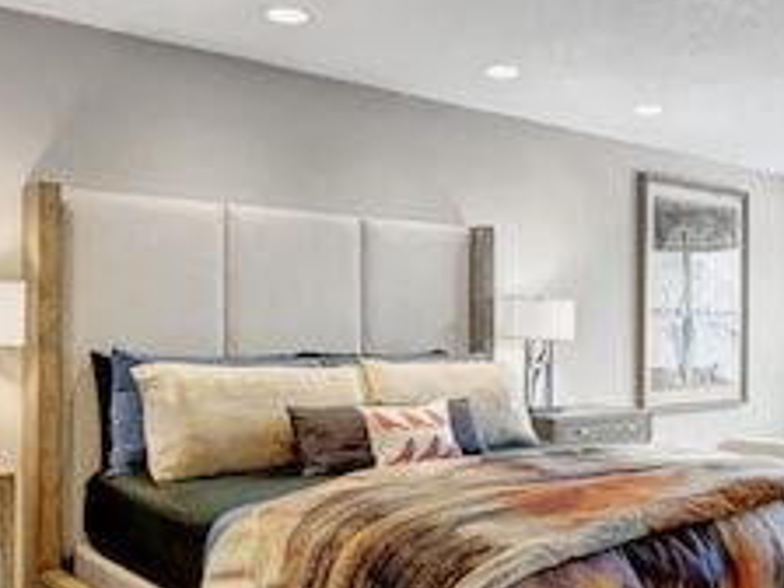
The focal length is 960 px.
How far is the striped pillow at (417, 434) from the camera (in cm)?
349.8
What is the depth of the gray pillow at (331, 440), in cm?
343.4
